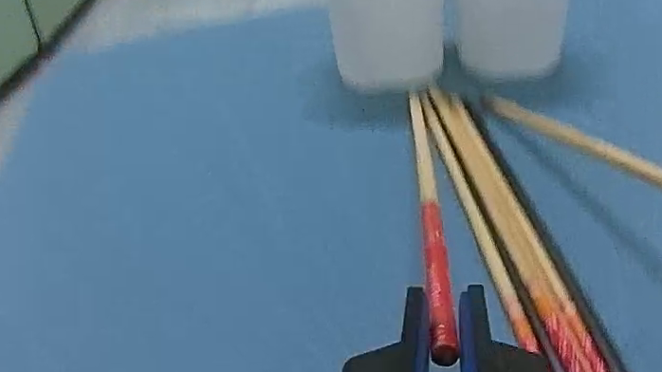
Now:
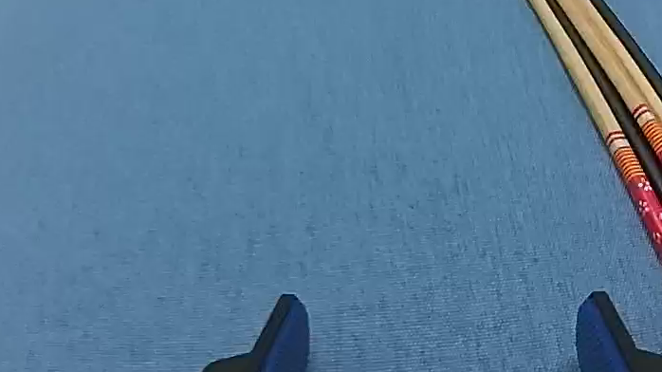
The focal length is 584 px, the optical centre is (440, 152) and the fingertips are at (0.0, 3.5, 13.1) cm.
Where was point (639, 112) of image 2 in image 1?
[533, 287]
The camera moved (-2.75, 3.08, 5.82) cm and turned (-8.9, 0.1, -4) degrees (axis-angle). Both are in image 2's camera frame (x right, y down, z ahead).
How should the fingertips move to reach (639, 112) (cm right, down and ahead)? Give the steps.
Match in image 1: (533, 287)
Lens distortion: small
Without the rotation = (533, 287) rotated by (8.9, -0.1, 4) degrees = (523, 200)
Parallax in x = 523 - 639 = -116 px
Pixels from centre = 523 - 440 = 83 px
Depth = (focal length × move right - pixels from centre × move ahead) / parallax = (584 × (-2.75) - 83 × 5.82) / (-116) = (-1606 - 483.06) / (-116) = -2089.06 / (-116) = 18.0 cm
Right of the camera ≈ 6.4 cm
Down from the camera ≈ -1.3 cm
From the fingertips = (right, down, depth) - fingertips = (6.4, -1.3, 18.0) - (0.0, 3.5, 13.1) = (6.4, -4.8, 4.9) cm
Between the fingers? no
